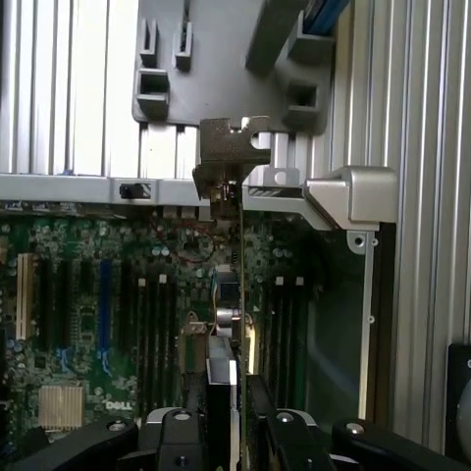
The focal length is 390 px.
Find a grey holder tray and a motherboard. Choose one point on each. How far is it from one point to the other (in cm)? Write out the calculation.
Grey holder tray: pixel (197, 44), depth ~ 40.7 cm
Motherboard: pixel (97, 301), depth ~ 39.6 cm
Offset across the image ~ 28.9 cm
Depth offset = 40.7 - 39.6 = 1.1 cm
Distance = sqrt(offset across the image**2 + depth offset**2) = sqrt(28.9**2 + 1.1**2) = 28.9 cm
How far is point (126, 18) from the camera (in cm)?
41.2
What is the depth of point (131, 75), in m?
0.41
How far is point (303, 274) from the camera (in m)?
0.39
